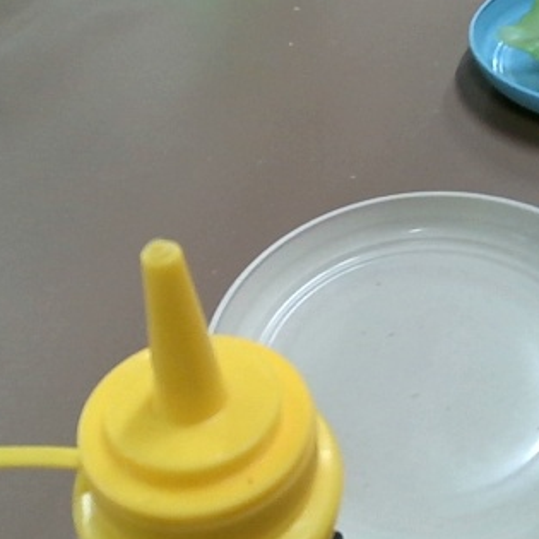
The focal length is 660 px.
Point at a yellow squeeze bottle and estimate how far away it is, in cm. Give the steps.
Position in the image: (207, 493)
Edge pixels: (79, 473), (335, 516)
Size in the image = √((335 − 79)² + (516 − 473)²) = 260 px
True size ≈ 4.0 cm
Distance = focal length × true size ÷ size in the image = 660 × 4.0 ÷ 260 = 10.2 cm
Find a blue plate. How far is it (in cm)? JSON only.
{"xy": [522, 79], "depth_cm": 42.9}
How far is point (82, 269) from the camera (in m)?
0.393
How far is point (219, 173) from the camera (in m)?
0.432
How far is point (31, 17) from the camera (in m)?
0.648
